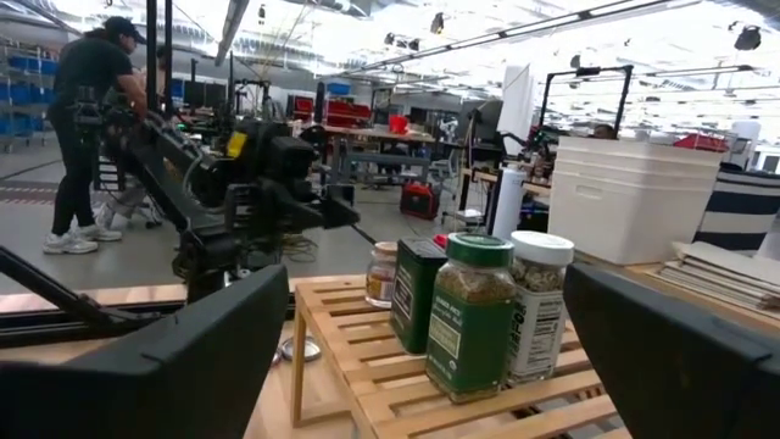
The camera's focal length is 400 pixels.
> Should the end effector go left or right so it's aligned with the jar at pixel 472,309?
right
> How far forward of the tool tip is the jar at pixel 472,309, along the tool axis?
4.6 inches
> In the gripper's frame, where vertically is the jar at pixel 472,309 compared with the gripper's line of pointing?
down by 3.3 inches
